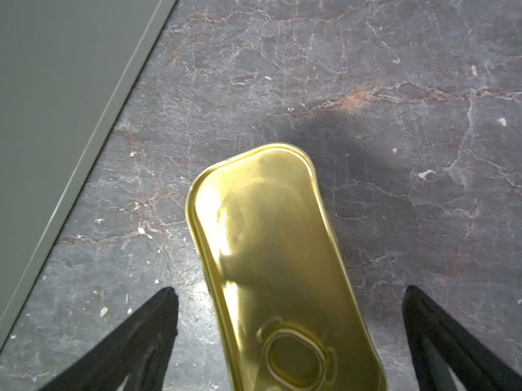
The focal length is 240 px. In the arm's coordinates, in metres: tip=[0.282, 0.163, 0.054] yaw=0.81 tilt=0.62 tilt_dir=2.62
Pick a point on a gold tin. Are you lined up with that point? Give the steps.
Gold tin: pixel (292, 326)
Going straight down, the gripper lands at: (287, 304)
Offset right in the image ≈ 0.002 m
Offset up in the image ≈ -0.005 m
Image right, in the arm's axes = (cos(yaw), sin(yaw)) = (cos(0.81), sin(0.81)) = (0.689, 0.724)
Image up, in the arm's axes = (-sin(yaw), cos(yaw)) = (-0.724, 0.689)
Move = offset right · image right + offset up · image up = 0.002 · (0.689, 0.724) + (-0.005) · (-0.724, 0.689) = (0.005, -0.002) m
New position = tip + move = (0.282, 0.163) + (0.005, -0.002) = (0.287, 0.161) m
Length of the move = √(0.005² + (-0.002)²) = 0.005 m
Lined up (within 0.02 m)? 0.005 < 0.02, so yes
